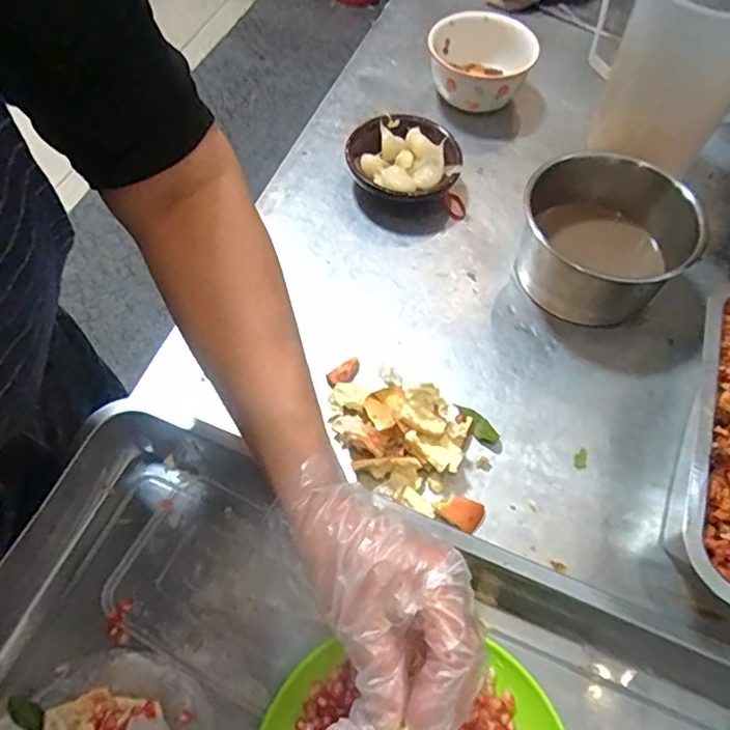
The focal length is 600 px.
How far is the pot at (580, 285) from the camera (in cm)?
57.2
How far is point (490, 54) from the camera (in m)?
0.68
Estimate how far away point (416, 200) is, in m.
0.61
